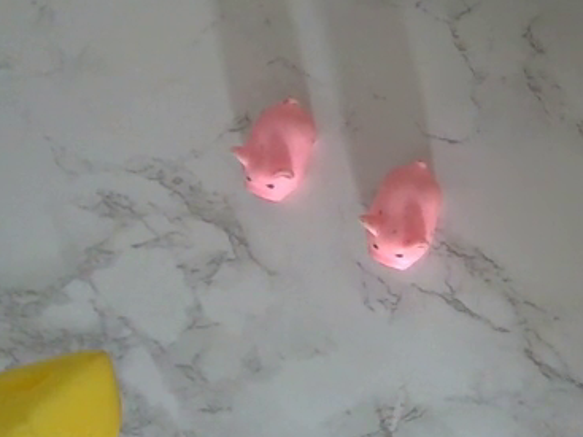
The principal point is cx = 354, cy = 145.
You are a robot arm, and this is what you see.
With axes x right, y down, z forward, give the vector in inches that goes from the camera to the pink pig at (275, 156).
[-1.4, 0.2, 11.4]

